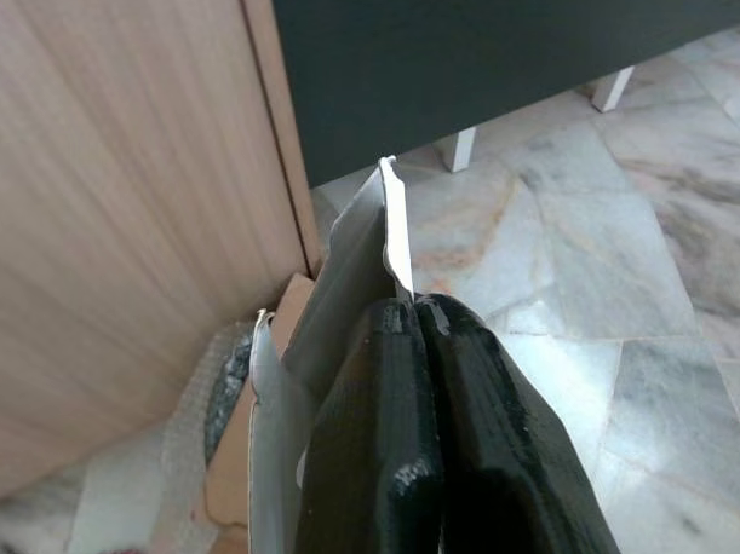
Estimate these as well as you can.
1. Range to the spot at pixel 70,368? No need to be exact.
Maybe 489 mm.
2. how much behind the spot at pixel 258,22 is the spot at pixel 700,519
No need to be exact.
The spot at pixel 700,519 sits 401 mm further back.
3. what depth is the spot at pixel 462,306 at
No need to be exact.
86 mm or so.
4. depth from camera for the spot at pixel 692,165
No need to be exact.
The camera is 1062 mm from the spot at pixel 692,165.
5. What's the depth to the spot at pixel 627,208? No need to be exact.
I'd say 999 mm.
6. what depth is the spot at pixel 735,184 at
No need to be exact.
Roughly 1034 mm from the viewpoint.
